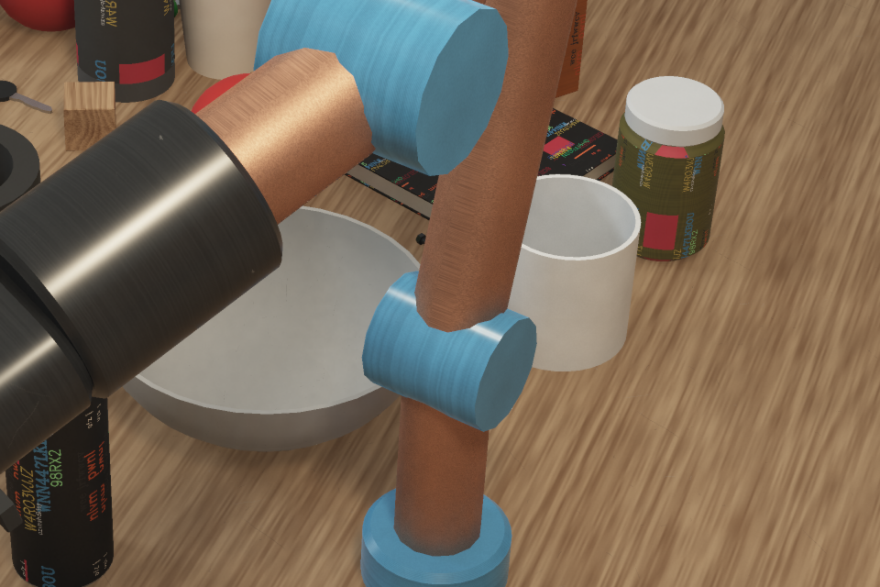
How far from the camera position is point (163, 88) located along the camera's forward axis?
1627 mm

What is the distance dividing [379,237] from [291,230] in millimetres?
58

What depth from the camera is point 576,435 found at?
1.37 m

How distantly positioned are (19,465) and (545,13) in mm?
352

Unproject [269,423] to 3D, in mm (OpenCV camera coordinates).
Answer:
(-91, 69, 1275)

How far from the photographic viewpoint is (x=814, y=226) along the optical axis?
5.070 feet

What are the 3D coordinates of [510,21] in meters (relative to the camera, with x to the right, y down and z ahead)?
(0.032, -0.124, 1.089)

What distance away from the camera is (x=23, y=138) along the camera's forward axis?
4.897 ft

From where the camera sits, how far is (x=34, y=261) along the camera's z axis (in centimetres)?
74.2

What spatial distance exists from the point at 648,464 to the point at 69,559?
33.4 cm

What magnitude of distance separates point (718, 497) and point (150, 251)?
2.118 ft

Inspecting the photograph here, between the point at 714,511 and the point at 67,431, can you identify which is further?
the point at 714,511

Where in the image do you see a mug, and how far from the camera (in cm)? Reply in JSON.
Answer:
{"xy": [577, 288], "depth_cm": 137.7}

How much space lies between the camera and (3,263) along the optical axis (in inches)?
29.69

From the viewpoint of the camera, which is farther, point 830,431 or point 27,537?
point 830,431

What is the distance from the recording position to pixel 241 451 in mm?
1343

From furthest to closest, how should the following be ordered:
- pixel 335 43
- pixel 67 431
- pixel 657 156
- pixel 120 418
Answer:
1. pixel 657 156
2. pixel 120 418
3. pixel 67 431
4. pixel 335 43

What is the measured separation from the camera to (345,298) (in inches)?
55.93
